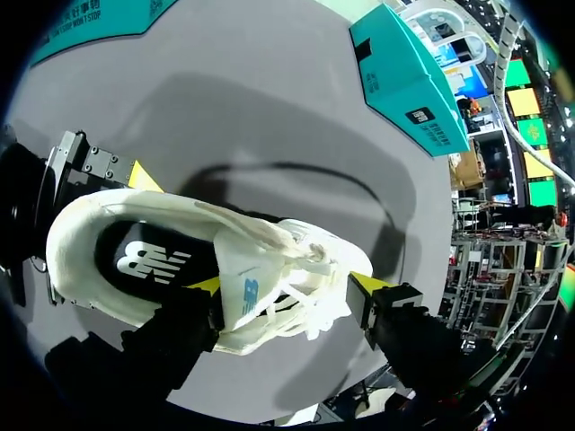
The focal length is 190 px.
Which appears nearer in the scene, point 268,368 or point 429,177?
point 268,368

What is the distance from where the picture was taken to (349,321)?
0.845 ft

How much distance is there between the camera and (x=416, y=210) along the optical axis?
1.235 feet

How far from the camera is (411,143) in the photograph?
39.1 centimetres

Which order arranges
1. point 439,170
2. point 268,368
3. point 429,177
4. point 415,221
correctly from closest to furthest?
point 268,368, point 415,221, point 429,177, point 439,170

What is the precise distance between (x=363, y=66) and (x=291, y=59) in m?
0.179

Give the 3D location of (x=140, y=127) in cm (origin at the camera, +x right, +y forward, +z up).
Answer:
(-15.4, 13.6, 8.0)

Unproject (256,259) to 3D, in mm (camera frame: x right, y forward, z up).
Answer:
(-19, 100, -29)

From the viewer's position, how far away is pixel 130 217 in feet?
0.329

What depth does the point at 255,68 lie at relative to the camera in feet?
0.656

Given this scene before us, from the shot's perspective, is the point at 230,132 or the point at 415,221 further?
the point at 415,221

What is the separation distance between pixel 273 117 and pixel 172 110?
4.69 inches

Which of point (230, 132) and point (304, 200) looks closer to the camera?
point (230, 132)

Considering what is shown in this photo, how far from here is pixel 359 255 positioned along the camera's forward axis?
0.186m

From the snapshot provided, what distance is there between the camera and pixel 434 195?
0.455 metres

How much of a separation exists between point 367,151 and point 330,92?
4.52 inches

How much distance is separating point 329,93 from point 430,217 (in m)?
0.428

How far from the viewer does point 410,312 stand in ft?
0.201

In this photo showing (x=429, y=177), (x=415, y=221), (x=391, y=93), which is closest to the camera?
(x=391, y=93)

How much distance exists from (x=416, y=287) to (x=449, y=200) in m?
0.423

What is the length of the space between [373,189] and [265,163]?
0.186 meters

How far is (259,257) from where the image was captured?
0.330 feet

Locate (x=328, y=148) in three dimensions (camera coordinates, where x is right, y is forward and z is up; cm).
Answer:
(5.0, 24.9, 8.0)
